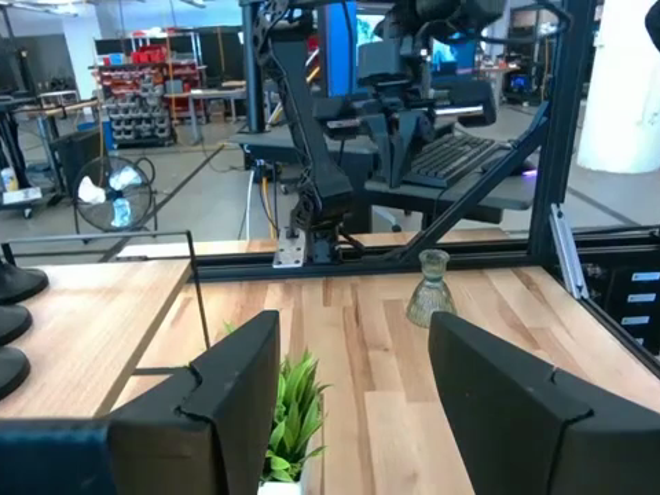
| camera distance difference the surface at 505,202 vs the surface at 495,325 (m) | 0.185 |
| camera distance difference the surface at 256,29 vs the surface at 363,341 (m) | 0.096 |
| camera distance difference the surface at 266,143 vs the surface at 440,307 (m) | 0.541 |
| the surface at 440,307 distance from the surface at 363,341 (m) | 0.114 |
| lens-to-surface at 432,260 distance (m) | 0.592 |
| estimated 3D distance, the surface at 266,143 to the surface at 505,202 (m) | 0.617 |
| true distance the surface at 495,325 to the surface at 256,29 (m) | 0.535 |
